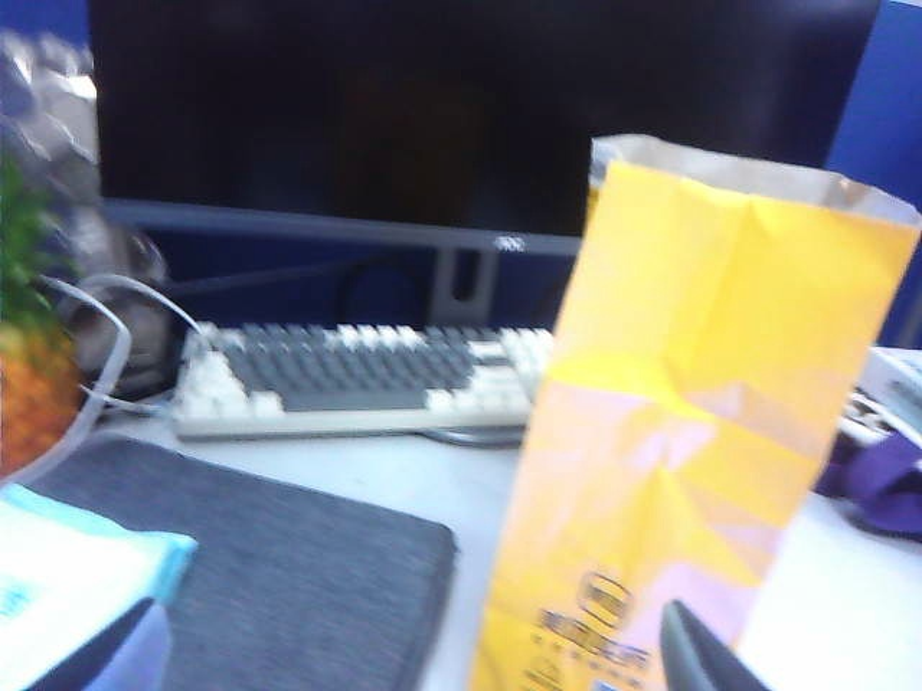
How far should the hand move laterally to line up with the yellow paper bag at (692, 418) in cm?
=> right: 8.4cm
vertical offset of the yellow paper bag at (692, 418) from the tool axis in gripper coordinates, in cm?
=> down: 5.2cm
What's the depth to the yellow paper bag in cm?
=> around 22.6cm
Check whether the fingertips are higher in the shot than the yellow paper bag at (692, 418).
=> no
